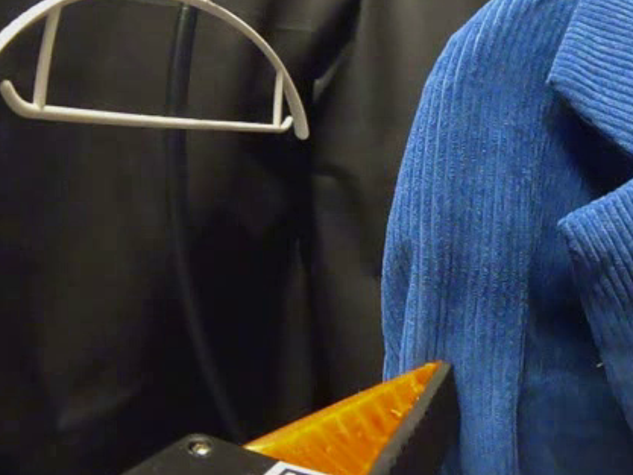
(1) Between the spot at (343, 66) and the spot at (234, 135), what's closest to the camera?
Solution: spot at (234, 135)
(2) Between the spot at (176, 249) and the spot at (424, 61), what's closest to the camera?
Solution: spot at (176, 249)
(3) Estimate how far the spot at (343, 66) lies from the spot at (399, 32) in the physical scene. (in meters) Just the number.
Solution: 0.099
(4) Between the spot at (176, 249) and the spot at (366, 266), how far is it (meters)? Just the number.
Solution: 0.411
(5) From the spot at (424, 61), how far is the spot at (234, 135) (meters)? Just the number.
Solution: 0.300
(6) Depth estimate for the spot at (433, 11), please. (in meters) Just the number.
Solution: 0.620
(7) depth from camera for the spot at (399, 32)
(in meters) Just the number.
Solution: 0.641
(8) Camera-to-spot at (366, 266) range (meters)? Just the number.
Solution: 0.711
